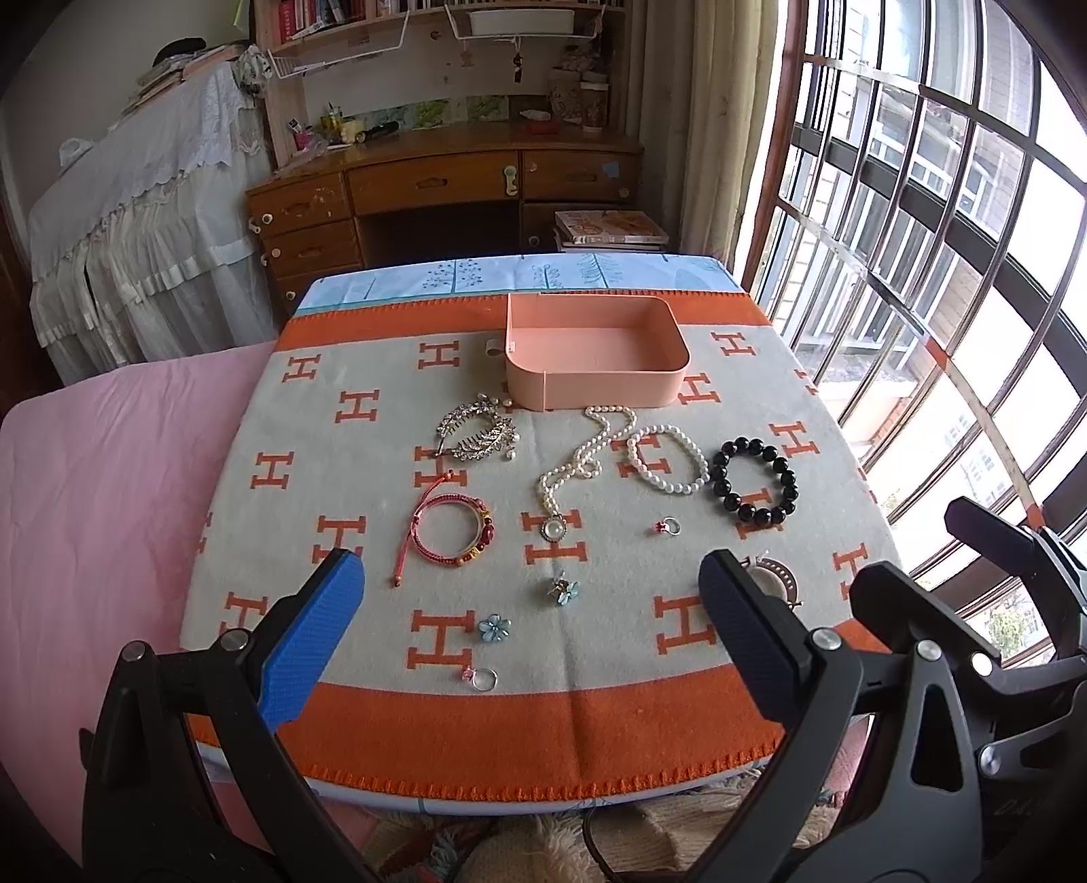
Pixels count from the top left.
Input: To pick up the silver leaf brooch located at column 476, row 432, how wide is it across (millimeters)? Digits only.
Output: 73
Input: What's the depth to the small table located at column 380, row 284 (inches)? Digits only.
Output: 22
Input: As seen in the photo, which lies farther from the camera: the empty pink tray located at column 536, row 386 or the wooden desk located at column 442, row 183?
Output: wooden desk
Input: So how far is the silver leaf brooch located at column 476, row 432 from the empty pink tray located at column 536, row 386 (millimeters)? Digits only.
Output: 69
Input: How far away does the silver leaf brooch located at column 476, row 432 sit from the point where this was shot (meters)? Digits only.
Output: 0.38
